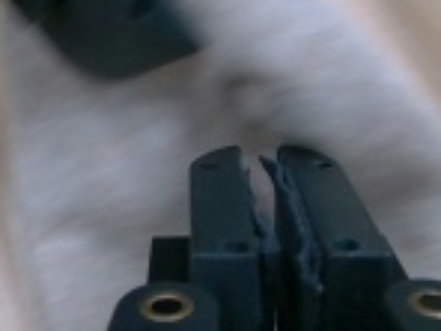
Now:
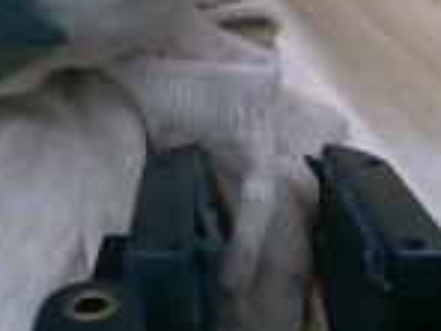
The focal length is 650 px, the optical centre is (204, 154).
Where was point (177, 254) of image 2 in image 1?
on the gripper
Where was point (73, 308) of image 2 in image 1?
on the gripper
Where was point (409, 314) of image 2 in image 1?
on the gripper
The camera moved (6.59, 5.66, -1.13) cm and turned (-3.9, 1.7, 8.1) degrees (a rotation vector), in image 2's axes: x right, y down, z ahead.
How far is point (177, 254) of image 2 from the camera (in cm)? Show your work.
Same point in image 1: it moves with the camera, so can't triangulate
Depth ≈ 6.3 cm
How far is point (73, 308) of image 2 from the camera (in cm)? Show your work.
Same point in image 1: it moves with the camera, so can't triangulate
Depth ≈ 5.8 cm
